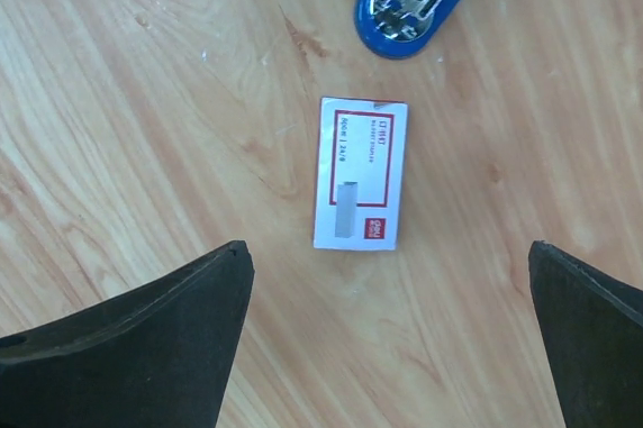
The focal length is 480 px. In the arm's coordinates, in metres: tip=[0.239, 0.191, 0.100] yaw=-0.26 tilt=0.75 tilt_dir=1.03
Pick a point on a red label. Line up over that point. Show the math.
Red label: at (372, 222)
Spot straight below the gripper: (342, 209)
Gap right in the image ≈ 0.013 m
Gap up in the image ≈ -0.008 m
Image right, in the arm's axes = (cos(yaw), sin(yaw)) = (cos(-0.26), sin(-0.26)) = (0.966, -0.257)
Image up, in the arm's axes = (-sin(yaw), cos(yaw)) = (0.257, 0.966)
Move = gap right * image right + gap up * image up = 0.013 * (0.966, -0.257) + (-0.008) * (0.257, 0.966) = (0.011, -0.011) m
New position = tip + move = (0.239, 0.191) + (0.011, -0.011) = (0.250, 0.180) m
Length of the move = sqrt(0.011^2 + (-0.011)^2) = 0.016 m
Lined up before moving (within 0.02 m)? 0.016 < 0.02, so yes
